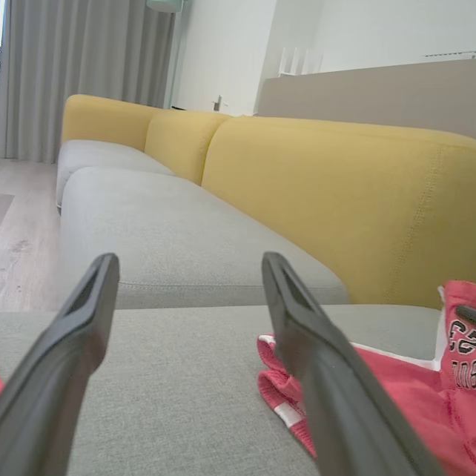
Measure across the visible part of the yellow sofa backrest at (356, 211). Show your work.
Physical size ≈ 41.1 cm
Opposite edges: (349, 290), (364, 124)
Size in pixels = sqrt((364 - 349)^2 + (290 - 124)^2) = 167 px
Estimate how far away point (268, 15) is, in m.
1.814
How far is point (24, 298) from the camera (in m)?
1.091
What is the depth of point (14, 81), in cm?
309.2
